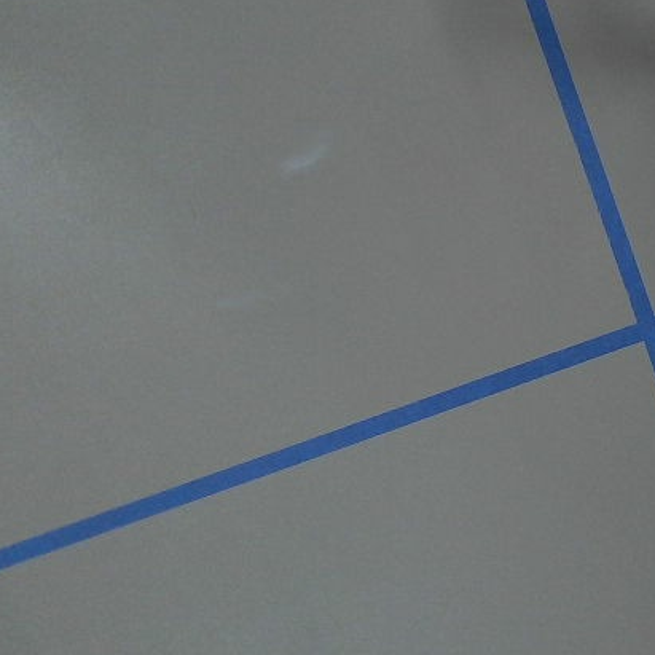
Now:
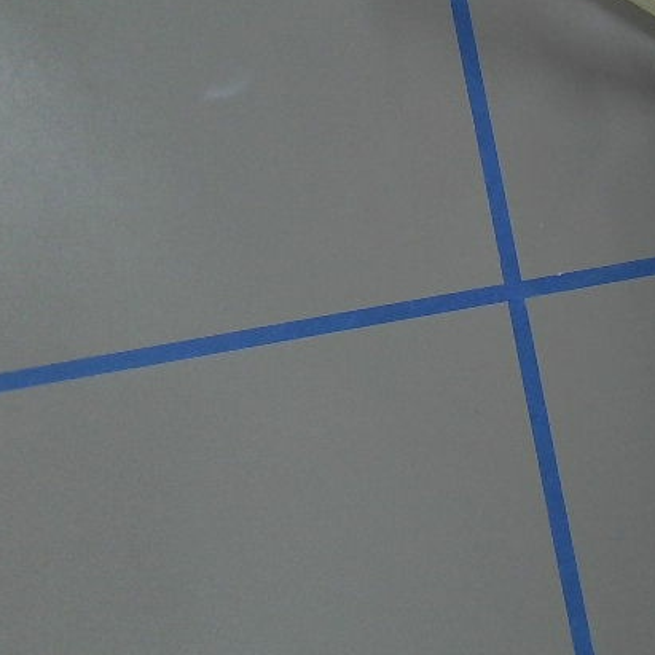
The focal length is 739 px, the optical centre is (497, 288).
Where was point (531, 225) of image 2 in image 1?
out of view
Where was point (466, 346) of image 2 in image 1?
[607, 395]
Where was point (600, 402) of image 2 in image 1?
out of view
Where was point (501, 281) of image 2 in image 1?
[633, 320]
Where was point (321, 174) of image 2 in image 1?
[424, 236]
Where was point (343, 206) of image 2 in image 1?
[454, 267]
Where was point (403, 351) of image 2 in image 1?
[544, 410]
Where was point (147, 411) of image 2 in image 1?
[295, 514]
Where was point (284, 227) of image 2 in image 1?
[397, 300]
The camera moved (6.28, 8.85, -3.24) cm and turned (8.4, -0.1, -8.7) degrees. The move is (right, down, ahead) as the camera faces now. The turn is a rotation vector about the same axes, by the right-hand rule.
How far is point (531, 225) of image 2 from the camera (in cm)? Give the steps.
Match in image 1: out of view, so can't triangulate
Depth by eye: about 42.1 cm
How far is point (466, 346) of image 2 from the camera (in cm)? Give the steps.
Match in image 1: (607, 395)
Lens distortion: small
Corrected for the turn = (607, 395) rotated by (-8.4, 0.1, 8.7) degrees = (586, 525)
Shift in y = 525 - 346 = 179 px
Pixels from centre = 525 - 288 = 237 px
Depth = (focal length * move down - pixels from centre * move ahead) / shift = (739 * 8.85 - 237 * (-3.24)) / 179 = (6540.15 - (-767.88)) / 179 = 7308.03 / 179 = 40.8 cm
